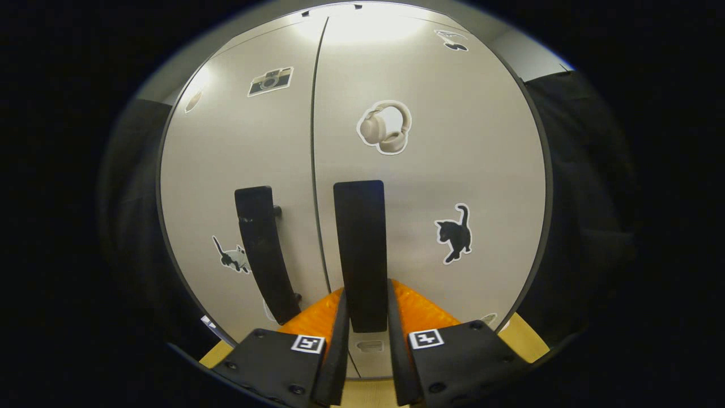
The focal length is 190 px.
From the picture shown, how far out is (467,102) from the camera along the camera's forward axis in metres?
0.13

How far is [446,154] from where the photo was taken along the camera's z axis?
139 mm

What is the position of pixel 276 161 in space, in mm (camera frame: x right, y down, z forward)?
(-77, -47, 140)

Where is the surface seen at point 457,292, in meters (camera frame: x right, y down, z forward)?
(0.106, 0.108, 0.164)

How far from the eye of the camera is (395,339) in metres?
0.07

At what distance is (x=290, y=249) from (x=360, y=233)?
8.2 centimetres

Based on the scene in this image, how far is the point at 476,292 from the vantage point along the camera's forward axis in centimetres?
16.5

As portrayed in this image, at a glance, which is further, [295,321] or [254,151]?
[254,151]

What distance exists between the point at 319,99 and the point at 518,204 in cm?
23.6

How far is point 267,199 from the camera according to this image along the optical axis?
4.15 inches

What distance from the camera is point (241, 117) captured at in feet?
0.43

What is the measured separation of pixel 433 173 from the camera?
14.2 centimetres

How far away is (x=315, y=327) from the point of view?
0.08 m

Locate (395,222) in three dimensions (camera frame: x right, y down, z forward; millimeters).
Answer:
(27, 13, 149)

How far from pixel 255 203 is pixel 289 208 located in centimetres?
4.4

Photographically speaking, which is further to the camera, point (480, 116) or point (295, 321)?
point (480, 116)

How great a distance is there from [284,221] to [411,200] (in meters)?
0.11

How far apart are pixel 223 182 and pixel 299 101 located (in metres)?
0.12

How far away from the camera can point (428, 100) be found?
0.13 metres

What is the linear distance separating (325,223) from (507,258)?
21.1 cm
